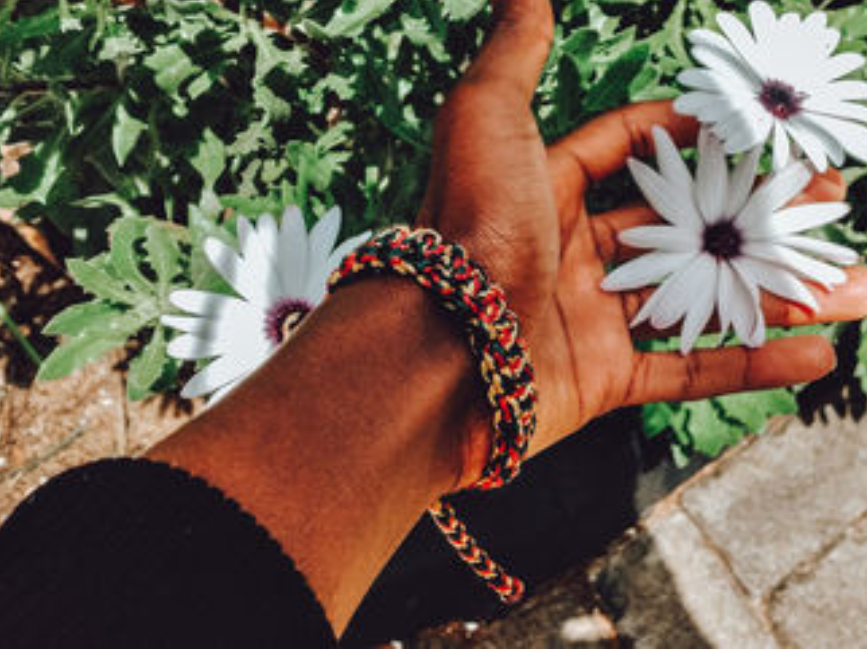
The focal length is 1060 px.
In reality, the white daisy flower at (x=725, y=241) is 6 centimetres wide.
The camera's distance to the white daisy flower at (x=725, y=241) comes out to 33 centimetres.
Measured along its longest side, the orange chain bracelet is about 10 centimetres.
